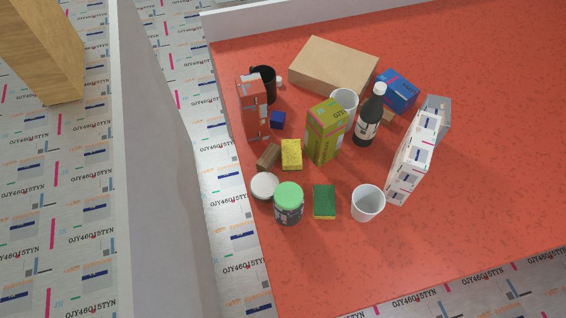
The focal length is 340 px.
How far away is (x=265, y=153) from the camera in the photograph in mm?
954

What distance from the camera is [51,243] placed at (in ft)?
4.869

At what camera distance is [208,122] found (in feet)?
5.979

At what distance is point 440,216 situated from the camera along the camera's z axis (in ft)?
2.973

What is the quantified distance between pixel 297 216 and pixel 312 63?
0.529 metres

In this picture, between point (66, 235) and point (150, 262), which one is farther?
point (66, 235)

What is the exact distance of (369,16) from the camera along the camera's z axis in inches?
52.39

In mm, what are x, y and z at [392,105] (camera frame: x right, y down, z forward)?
(345, -170, 1077)

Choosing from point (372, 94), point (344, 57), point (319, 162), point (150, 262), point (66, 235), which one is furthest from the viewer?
point (66, 235)

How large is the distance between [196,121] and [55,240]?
838 millimetres

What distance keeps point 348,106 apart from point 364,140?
4.96 inches

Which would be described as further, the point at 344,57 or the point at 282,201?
the point at 344,57

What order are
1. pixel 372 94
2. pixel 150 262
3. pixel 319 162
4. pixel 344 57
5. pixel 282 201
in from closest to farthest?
1. pixel 150 262
2. pixel 282 201
3. pixel 372 94
4. pixel 319 162
5. pixel 344 57

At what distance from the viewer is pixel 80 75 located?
194.4 centimetres

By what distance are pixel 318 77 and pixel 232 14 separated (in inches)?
15.38

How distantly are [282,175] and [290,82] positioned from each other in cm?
35.3

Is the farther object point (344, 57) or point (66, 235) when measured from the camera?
point (66, 235)

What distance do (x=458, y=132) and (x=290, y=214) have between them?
60.8 centimetres

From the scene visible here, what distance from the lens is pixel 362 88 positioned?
1.056 metres

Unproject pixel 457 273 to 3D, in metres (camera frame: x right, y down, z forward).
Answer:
(0.425, 0.279, 0.831)

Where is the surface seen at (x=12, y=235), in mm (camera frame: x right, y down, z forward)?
(-1190, 337, 1503)

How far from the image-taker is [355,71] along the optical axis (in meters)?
1.092

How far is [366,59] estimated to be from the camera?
44.07 inches
